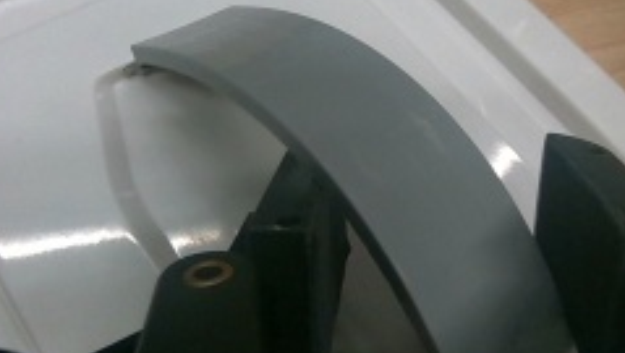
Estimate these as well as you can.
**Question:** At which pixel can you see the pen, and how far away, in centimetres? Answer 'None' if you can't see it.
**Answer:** None

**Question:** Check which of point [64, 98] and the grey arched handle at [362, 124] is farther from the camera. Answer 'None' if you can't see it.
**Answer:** That's point [64, 98].

